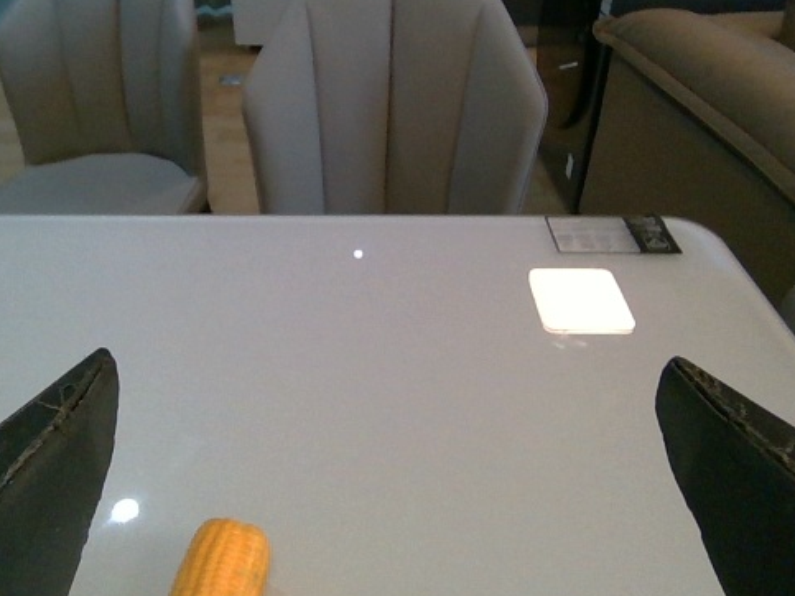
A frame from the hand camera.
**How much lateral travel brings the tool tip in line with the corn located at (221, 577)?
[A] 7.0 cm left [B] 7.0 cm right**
[A]

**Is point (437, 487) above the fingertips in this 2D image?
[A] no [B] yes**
[A]

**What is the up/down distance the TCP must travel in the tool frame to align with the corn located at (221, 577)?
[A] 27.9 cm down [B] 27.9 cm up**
[A]

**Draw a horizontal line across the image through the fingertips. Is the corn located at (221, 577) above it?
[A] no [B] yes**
[A]

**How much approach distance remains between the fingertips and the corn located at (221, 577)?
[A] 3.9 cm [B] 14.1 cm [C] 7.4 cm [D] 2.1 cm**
[B]

